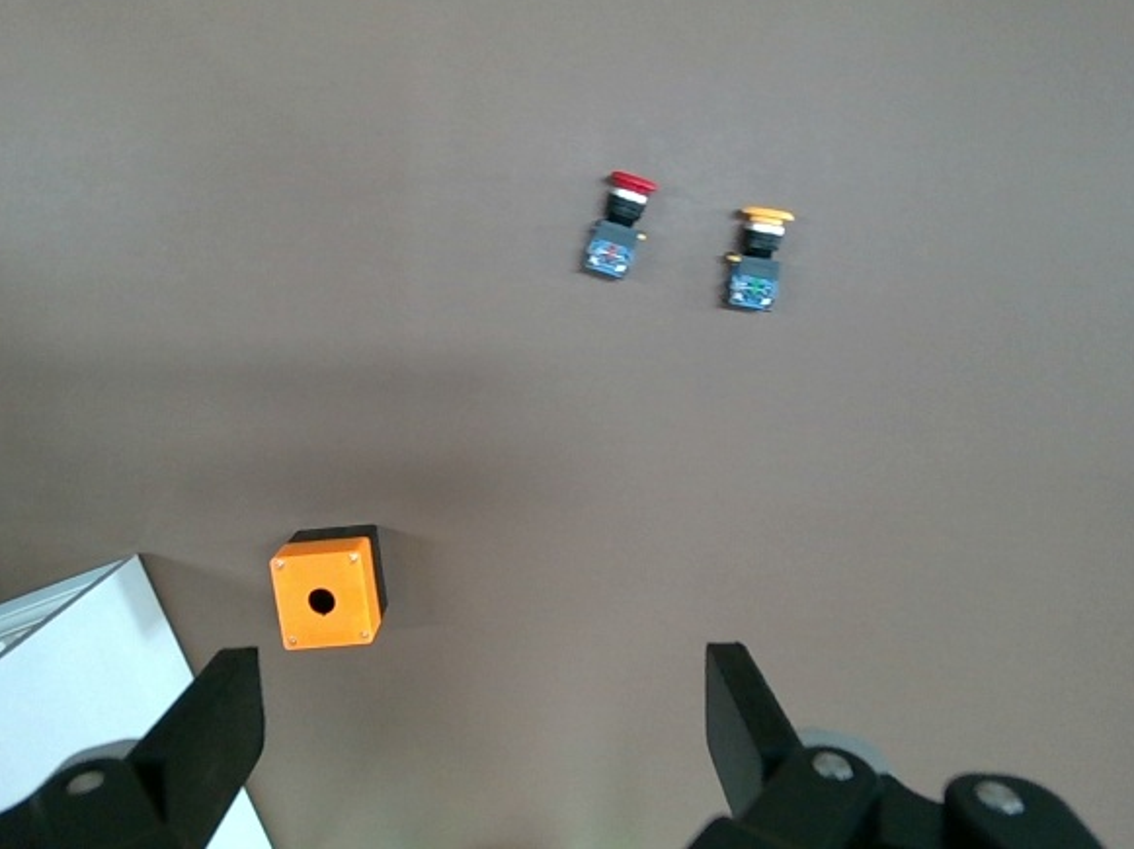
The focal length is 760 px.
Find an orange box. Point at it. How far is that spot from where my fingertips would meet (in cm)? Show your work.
Where the fingertips would meet: pixel (483, 658), depth ≈ 16.4 cm
Orange box: pixel (326, 574), depth ≈ 58.5 cm
Forward = object depth − fingertip depth = 58.5 − 16.4 = 42.1 cm
Right of the fingertips ≈ -15.0 cm
Down from the fingertips ≈ 8.9 cm
Straight-line distance = √(forward² + right² + down²) = √(42.1² + (-15.0)² + 8.9²) = 45.6 cm
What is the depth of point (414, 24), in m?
0.575
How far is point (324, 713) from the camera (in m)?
0.671
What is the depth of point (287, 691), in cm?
66.7
